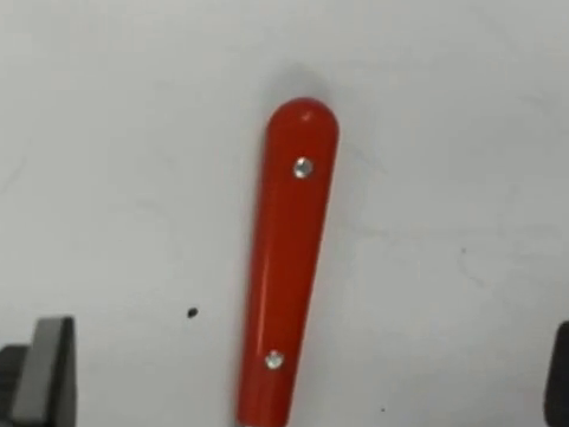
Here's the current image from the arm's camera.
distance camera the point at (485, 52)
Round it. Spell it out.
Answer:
twenty-three centimetres
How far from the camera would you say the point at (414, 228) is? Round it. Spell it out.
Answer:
twenty-three centimetres
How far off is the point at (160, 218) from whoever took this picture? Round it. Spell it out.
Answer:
twenty-two centimetres
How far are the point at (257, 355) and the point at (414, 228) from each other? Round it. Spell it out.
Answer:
five centimetres
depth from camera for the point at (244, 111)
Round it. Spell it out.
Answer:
twenty-two centimetres
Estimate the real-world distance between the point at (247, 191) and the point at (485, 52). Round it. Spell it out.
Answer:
seven centimetres
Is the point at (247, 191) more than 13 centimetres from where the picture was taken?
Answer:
yes
